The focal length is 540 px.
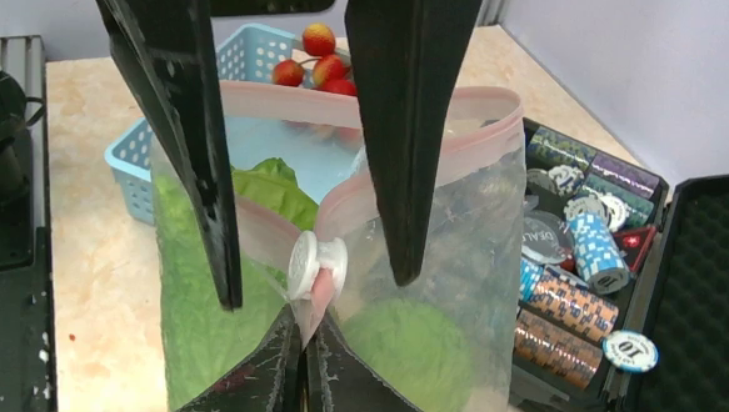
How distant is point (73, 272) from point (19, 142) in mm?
185

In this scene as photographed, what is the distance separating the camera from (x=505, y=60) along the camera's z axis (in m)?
0.874

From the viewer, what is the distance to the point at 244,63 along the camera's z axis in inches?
26.94

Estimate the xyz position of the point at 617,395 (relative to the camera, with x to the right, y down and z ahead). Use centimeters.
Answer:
(19.5, 14.7, 42.4)

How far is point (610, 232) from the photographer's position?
0.549 meters

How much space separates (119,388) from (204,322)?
0.283 m

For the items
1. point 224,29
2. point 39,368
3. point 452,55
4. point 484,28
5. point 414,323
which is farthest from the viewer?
point 484,28

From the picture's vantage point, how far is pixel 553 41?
35.04 inches

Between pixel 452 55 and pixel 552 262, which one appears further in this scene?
pixel 552 262

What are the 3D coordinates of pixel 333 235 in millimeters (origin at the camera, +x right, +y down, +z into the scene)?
(-8, 8, 138)

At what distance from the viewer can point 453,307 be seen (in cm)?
18.9

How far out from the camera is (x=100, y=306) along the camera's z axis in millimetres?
456

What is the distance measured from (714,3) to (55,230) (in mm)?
759

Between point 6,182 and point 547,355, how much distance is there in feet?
1.664

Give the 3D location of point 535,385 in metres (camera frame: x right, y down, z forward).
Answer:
(0.132, 0.140, 0.423)

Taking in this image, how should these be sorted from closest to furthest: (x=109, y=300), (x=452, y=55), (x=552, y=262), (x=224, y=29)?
(x=452, y=55)
(x=109, y=300)
(x=552, y=262)
(x=224, y=29)

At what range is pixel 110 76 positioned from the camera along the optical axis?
2.258 feet

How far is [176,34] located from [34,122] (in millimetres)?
569

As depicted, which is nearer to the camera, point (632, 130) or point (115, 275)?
point (115, 275)

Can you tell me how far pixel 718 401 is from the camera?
15.98 inches

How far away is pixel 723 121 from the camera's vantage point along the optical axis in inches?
26.27

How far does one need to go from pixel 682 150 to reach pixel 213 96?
29.76 inches

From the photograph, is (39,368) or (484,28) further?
(484,28)
